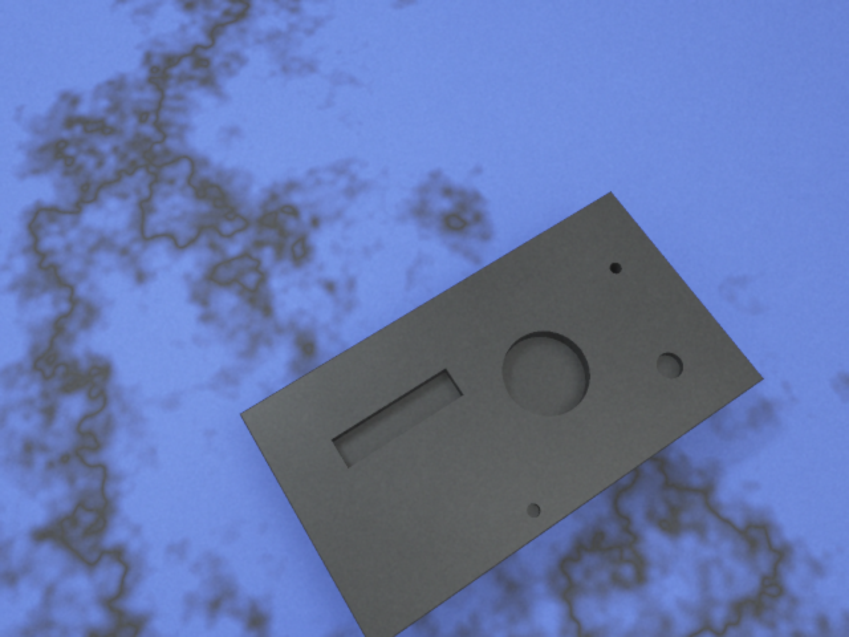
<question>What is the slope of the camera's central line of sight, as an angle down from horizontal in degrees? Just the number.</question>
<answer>71</answer>
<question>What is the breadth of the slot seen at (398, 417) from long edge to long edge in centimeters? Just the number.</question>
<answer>1.1</answer>
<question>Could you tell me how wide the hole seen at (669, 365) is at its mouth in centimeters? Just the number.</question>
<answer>0.9</answer>
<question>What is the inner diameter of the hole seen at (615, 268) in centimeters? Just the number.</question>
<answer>0.4</answer>
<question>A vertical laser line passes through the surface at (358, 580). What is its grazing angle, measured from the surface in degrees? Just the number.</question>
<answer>90</answer>
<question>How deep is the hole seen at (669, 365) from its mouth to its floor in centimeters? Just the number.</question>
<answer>0.4</answer>
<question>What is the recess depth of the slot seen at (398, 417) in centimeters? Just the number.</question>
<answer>0.5</answer>
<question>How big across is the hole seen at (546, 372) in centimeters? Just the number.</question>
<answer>3.0</answer>
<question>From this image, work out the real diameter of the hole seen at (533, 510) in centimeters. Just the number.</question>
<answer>0.4</answer>
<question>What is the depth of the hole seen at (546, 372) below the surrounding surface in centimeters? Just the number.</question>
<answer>0.7</answer>
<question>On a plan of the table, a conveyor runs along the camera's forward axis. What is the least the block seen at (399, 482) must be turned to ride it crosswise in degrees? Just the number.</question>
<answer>33</answer>
